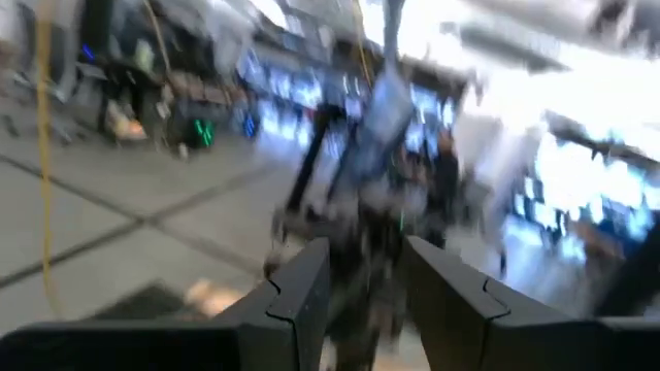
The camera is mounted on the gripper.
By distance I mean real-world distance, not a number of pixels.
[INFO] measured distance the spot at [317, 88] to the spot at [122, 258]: 10.5 feet
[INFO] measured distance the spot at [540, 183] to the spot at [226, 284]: 11.9 feet
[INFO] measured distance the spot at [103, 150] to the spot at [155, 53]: 4.1 feet
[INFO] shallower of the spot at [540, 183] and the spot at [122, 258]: the spot at [122, 258]
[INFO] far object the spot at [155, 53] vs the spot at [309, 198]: the spot at [155, 53]
